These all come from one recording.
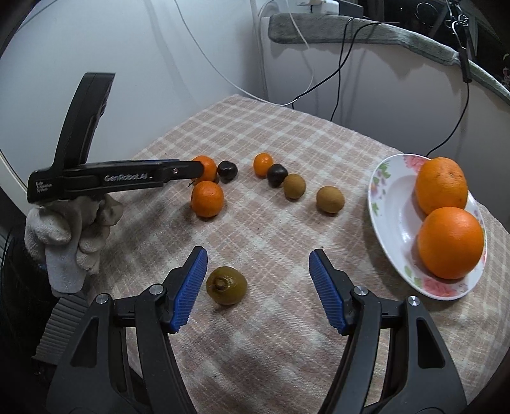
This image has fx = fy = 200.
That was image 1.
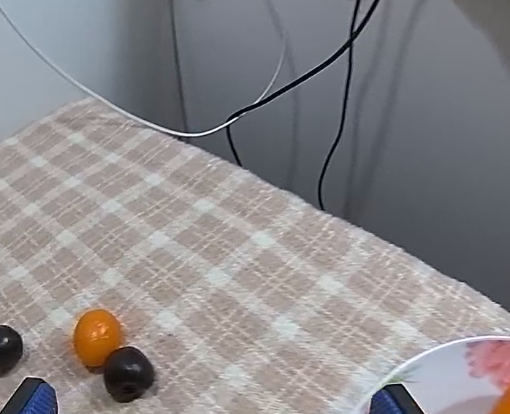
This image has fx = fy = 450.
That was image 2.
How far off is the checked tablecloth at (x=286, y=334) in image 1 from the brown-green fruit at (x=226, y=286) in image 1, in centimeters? 6.3 cm
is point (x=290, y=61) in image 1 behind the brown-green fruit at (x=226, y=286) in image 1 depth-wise yes
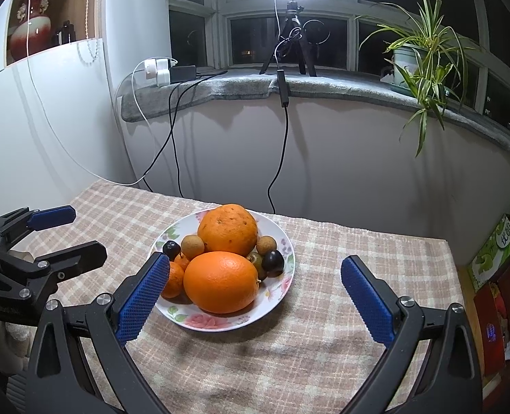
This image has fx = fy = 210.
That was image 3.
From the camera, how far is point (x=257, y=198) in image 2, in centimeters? 29.1 cm
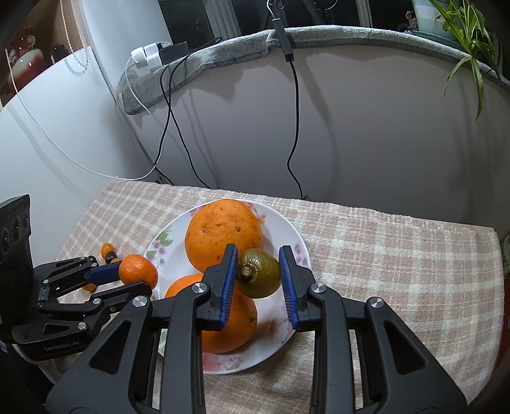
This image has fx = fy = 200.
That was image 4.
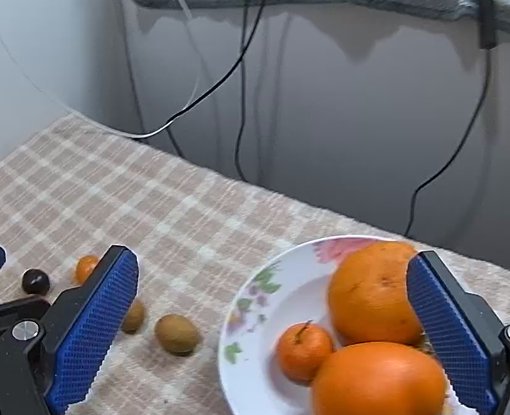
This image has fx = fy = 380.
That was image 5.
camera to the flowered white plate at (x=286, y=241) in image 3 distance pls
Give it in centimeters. 25.3 cm
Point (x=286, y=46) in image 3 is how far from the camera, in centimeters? 32.4 cm
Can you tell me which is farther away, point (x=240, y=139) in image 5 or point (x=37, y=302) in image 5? point (x=240, y=139) in image 5
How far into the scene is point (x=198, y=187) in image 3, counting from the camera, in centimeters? 55.7 cm
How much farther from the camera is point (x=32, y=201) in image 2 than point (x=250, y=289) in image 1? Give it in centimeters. 14.4 cm
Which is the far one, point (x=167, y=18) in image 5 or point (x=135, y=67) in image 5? point (x=135, y=67) in image 5
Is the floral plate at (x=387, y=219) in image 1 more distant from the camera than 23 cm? no
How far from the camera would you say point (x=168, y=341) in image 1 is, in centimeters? 4.9 cm
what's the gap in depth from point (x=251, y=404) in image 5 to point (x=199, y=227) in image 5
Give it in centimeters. 13.0 cm
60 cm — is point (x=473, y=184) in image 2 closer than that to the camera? yes
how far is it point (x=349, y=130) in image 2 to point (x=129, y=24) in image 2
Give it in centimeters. 25.4 cm
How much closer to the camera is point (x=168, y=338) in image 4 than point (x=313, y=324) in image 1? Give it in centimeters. 8.0 cm
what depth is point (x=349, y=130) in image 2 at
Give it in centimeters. 42.4 cm
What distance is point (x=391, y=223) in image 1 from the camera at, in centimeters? 16.2 cm
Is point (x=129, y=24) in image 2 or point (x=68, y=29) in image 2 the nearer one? point (x=68, y=29) in image 2
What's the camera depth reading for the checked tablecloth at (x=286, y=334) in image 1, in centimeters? 12.7 cm
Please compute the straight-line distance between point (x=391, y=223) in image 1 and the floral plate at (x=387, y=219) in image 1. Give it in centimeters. 1.1 cm
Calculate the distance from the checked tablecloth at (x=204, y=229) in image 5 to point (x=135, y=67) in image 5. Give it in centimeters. 35.8 cm
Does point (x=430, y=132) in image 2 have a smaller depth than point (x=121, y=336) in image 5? no
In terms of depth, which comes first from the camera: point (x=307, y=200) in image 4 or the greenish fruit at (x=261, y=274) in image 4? the greenish fruit at (x=261, y=274) in image 4
